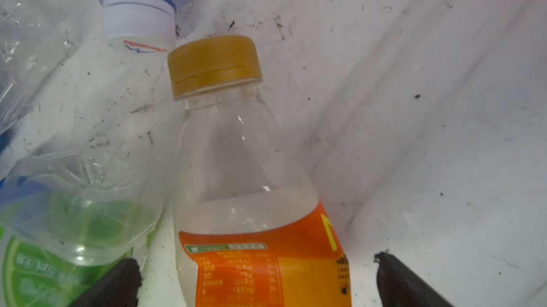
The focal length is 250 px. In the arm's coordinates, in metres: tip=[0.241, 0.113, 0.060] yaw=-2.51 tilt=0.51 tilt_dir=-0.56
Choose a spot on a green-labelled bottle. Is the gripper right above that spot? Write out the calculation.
Green-labelled bottle: at (56, 257)
Going straight down, the gripper lands at: (258, 251)
Gap right in the image ≈ -0.077 m
Gap up in the image ≈ 0.002 m
Image right, in the arm's axes = (cos(yaw), sin(yaw)) = (cos(-2.51), sin(-2.51)) = (-0.807, -0.590)
Image up, in the arm's axes = (-sin(yaw), cos(yaw)) = (0.590, -0.807)
Move = gap right × image right + gap up × image up = -0.077 × (-0.807, -0.590) + 0.002 × (0.590, -0.807) = (0.063, 0.044) m
Goal = tip + move = (0.241, 0.113) + (0.063, 0.044) = (0.304, 0.157) m
Length of the move = √(0.063² + 0.044²) = 0.077 m
Lined up (within 0.02 m)? 0.077 ≥ 0.02, so no
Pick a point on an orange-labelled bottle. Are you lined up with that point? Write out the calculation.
Orange-labelled bottle: at (250, 218)
Going straight down, the gripper lands at: (258, 251)
Gap right in the image ≈ -0.002 m
Gap up in the image ≈ 0.014 m
Image right, in the arm's axes = (cos(yaw), sin(yaw)) = (cos(-2.51), sin(-2.51)) = (-0.807, -0.590)
Image up, in the arm's axes = (-sin(yaw), cos(yaw)) = (0.590, -0.807)
Move = gap right × image right + gap up × image up = -0.002 × (-0.807, -0.590) + 0.014 × (0.590, -0.807) = (0.010, -0.010) m
Goal = tip + move = (0.241, 0.113) + (0.010, -0.010) = (0.251, 0.103) m
Length of the move = √(0.010² + (-0.010)²) = 0.014 m
Lined up (within 0.02 m)? 0.014 < 0.02, so yes
